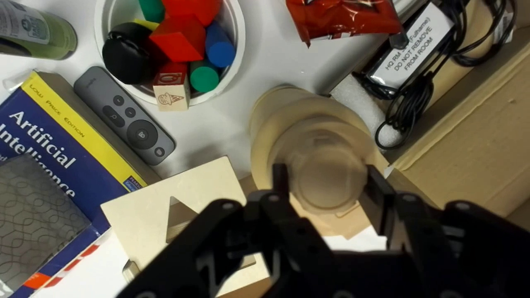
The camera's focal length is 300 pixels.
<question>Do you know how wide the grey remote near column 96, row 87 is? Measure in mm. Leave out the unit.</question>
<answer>46</answer>
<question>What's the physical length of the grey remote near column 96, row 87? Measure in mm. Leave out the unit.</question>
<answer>141</answer>
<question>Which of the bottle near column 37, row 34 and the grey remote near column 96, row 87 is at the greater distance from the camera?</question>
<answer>grey remote</answer>
